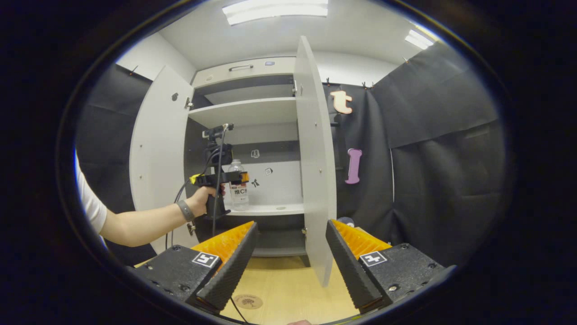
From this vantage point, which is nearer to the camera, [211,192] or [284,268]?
[211,192]

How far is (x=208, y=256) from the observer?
2.59 inches

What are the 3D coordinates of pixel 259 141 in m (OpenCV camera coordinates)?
(-0.164, -0.150, 0.776)

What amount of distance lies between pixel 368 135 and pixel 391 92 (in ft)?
1.591

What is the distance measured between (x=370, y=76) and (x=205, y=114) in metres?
1.586

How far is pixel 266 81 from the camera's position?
0.550 metres

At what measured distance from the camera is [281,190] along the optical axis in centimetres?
77.0

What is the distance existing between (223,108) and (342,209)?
3.568 feet

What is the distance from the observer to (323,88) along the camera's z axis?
1.081 m

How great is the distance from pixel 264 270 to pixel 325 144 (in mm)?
640

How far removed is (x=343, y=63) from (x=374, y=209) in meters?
1.715

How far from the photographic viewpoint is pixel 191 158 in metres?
0.549

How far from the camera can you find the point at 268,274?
1.472 ft

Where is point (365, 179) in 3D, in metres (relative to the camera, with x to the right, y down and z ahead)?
(0.602, 0.120, 1.023)

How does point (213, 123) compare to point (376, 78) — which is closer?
point (213, 123)

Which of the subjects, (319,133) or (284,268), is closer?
(319,133)

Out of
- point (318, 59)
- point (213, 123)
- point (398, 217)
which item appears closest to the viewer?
point (213, 123)

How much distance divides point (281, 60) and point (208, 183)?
0.641m

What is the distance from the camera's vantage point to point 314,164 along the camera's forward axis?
1.008 feet

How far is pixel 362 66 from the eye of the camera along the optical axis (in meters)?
1.136

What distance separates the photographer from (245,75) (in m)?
0.485

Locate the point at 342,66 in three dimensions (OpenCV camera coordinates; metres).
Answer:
(0.581, -1.221, 1.140)

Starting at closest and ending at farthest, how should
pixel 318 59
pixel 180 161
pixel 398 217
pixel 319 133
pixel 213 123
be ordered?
pixel 319 133 → pixel 180 161 → pixel 213 123 → pixel 398 217 → pixel 318 59
